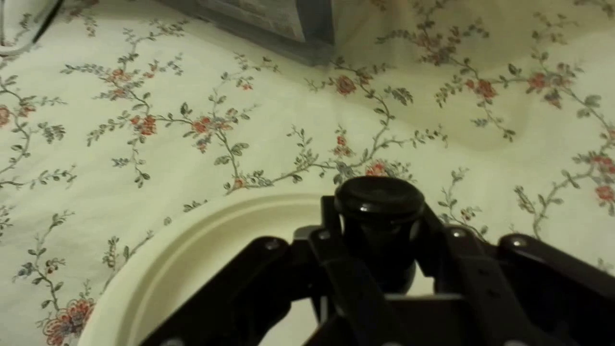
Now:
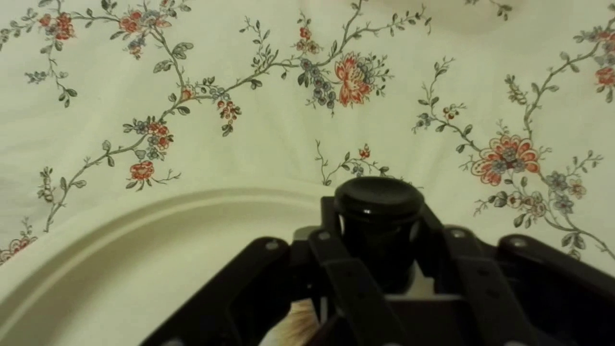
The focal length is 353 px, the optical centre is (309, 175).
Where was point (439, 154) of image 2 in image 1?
hidden
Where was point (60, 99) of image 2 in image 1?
[136, 181]
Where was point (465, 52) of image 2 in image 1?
[478, 163]
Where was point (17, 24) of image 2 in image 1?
[113, 121]
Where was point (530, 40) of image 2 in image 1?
[535, 157]
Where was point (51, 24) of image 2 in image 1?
[139, 123]
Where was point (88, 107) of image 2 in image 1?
[157, 188]
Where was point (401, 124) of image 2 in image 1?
hidden
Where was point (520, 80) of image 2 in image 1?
[529, 189]
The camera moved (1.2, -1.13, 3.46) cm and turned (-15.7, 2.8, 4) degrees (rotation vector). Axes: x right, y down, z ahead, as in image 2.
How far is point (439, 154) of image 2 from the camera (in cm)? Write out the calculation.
Same point in image 1: hidden, so can't triangulate
Estimated depth ≈ 24.1 cm
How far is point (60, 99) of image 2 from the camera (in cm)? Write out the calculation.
Same point in image 1: (136, 181)
Lens distortion: small
With the camera's turn undone = (136, 181) rotated by (15.7, -2.8, -4) degrees = (106, 95)
Shift in x = 106 - 60 = 46 px
Pixels from centre = 106 - 309 = -203 px
Depth = (focal length × move right - pixels from centre × move ahead) / shift = (353 × 1.2 - (-203) × 3.46) / 46 = (423.6 - (-702.38)) / 46 = 1125.98 / 46 = 24.5 cm
